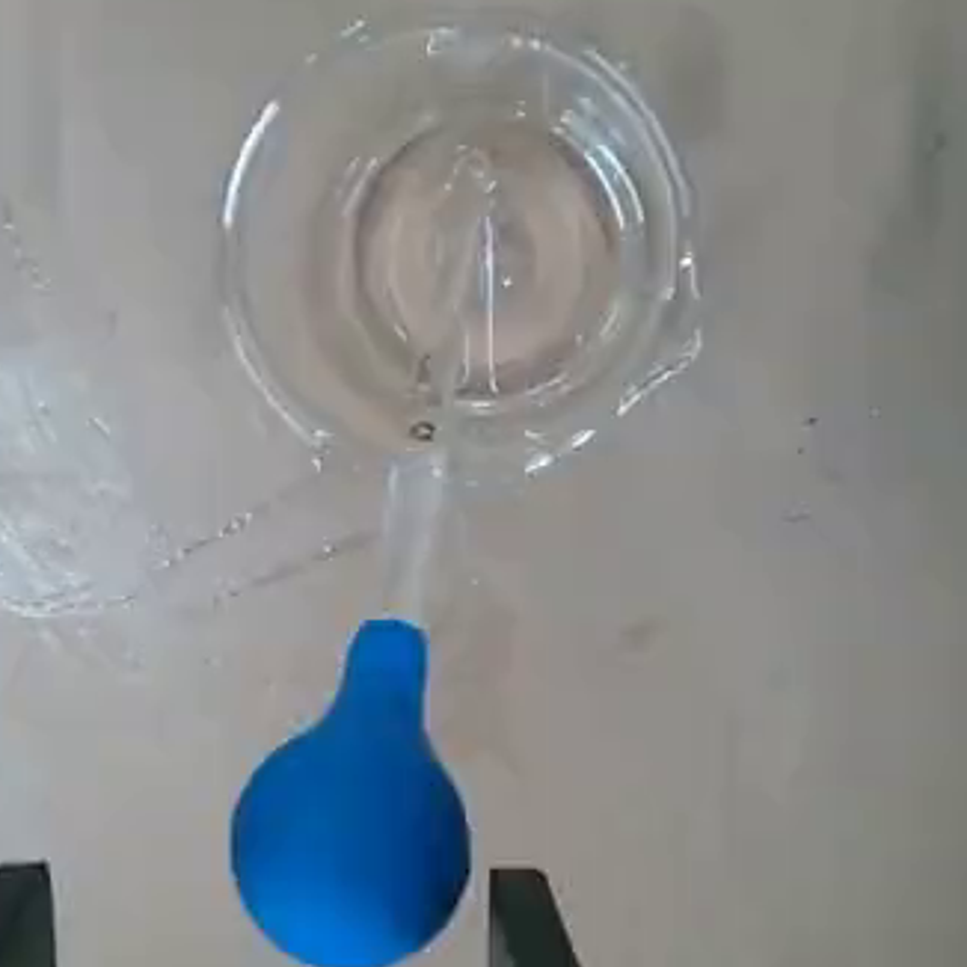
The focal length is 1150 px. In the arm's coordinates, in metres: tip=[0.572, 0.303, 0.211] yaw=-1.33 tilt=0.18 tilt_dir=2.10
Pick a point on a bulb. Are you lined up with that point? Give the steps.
Bulb: pixel (351, 835)
Going straight down, the gripper lands at: (276, 908)
Gap right in the image: about 0.011 m
Gap up in the image: about 0.013 m
Image right, in the arm's axes = (cos(yaw), sin(yaw)) = (cos(-1.33), sin(-1.33)) = (0.238, -0.971)
Image up, in the arm's axes = (-sin(yaw), cos(yaw)) = (0.971, 0.238)
Move = gap right * image right + gap up * image up = 0.011 * (0.238, -0.971) + 0.013 * (0.971, 0.238) = (0.015, -0.008) m
Goal = tip + move = (0.572, 0.303) + (0.015, -0.008) = (0.587, 0.295) m
Distance to move = sqrt(0.015^2 + (-0.008)^2) = 0.017 m
Lined up (within 0.02 m)? 0.017 < 0.02, so yes
